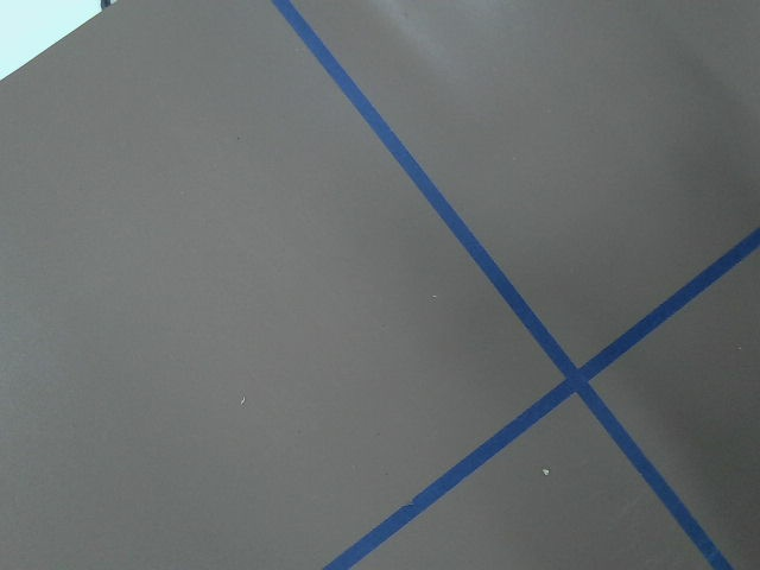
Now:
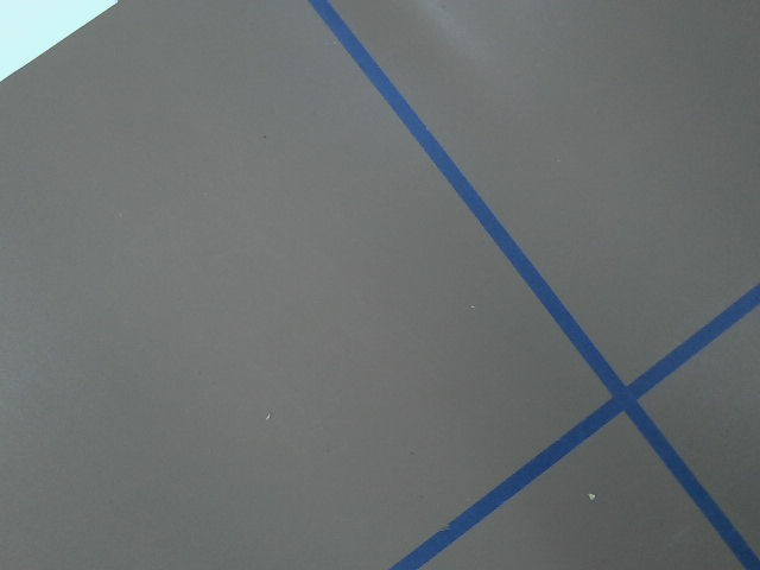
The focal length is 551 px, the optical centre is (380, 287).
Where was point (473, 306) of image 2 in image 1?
[434, 296]
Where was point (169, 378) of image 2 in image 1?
[149, 366]
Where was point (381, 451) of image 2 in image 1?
[349, 432]
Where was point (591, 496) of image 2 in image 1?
[546, 471]
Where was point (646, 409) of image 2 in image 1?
[597, 389]
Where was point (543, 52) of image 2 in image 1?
[499, 57]
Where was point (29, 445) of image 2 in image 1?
[18, 431]
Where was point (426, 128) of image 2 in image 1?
[390, 129]
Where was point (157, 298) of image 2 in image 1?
[138, 291]
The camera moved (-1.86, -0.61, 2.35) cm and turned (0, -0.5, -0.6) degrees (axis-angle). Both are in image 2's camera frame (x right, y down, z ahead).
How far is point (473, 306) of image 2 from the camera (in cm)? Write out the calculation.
Same point in image 1: (434, 296)
Lens distortion: small
With the camera's turn undone = (434, 296) rotated by (0, 0.5, 0.6) degrees = (439, 297)
Disparity in x = 439 - 473 = -34 px
Pixels from centre = 439 - 380 = 59 px
Depth = (focal length * move right - pixels from centre * move ahead) / disparity = (551 * (-1.86) - 59 * 2.35) / (-34) = (-1024.86 - 138.65) / (-34) = -1163.51 / (-34) = 34.2 cm
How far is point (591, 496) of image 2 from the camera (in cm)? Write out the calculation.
Same point in image 1: (546, 471)
Lens distortion: small
With the camera's turn undone = (546, 471) rotated by (0, 0.5, 0.6) degrees = (549, 473)
Disparity in x = 549 - 591 = -42 px
Pixels from centre = 549 - 380 = 169 px
Depth = (focal length * move right - pixels from centre * move ahead) / disparity = (551 * (-1.86) - 169 * 2.35) / (-42) = (-1024.86 - 397.15) / (-42) = -1422.01 / (-42) = 33.9 cm
